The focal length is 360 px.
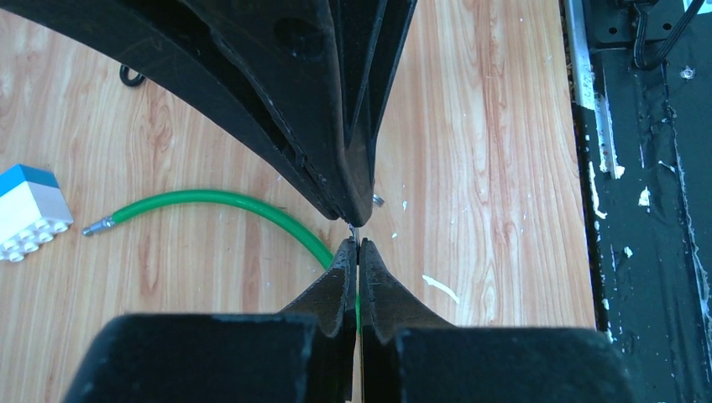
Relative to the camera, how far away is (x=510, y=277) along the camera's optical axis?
277 millimetres

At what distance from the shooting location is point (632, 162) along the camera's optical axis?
28.0cm

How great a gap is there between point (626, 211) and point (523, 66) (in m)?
0.14

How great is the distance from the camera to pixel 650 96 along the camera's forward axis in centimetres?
28.6

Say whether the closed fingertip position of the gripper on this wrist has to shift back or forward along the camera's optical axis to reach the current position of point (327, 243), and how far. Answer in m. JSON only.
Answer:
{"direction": "forward", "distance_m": 0.149}

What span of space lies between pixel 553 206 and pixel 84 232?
402 millimetres

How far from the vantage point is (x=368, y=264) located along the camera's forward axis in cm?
11.2

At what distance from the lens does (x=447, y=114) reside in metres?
0.31

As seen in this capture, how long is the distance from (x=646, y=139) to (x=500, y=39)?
0.14 meters

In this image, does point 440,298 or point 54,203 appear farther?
point 54,203

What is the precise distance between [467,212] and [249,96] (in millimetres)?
241

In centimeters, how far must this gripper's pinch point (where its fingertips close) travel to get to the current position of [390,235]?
14.7

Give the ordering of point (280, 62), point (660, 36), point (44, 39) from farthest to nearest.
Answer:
point (44, 39) > point (660, 36) > point (280, 62)

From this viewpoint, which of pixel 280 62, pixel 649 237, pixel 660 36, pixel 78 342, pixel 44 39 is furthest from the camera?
pixel 44 39

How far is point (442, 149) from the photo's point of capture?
0.30 meters

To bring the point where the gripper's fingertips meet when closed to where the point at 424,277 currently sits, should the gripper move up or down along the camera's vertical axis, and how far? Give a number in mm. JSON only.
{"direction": "down", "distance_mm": 39}

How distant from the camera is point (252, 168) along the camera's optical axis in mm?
320

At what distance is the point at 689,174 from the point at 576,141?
0.08m

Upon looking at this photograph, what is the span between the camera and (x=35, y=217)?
0.30m

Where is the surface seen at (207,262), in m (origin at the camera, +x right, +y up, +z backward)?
(-0.132, -0.049, -0.309)

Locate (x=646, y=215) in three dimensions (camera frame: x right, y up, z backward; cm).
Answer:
(21.5, -0.8, -27.2)

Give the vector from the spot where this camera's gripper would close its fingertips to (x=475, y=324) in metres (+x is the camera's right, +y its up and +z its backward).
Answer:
(0.087, -0.073, -0.124)

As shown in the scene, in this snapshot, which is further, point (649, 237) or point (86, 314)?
point (86, 314)

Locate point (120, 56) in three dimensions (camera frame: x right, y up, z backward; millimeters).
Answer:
(-43, 27, -64)

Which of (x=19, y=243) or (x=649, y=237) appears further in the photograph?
(x=19, y=243)

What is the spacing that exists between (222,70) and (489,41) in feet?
1.00

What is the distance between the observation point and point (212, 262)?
0.31 meters
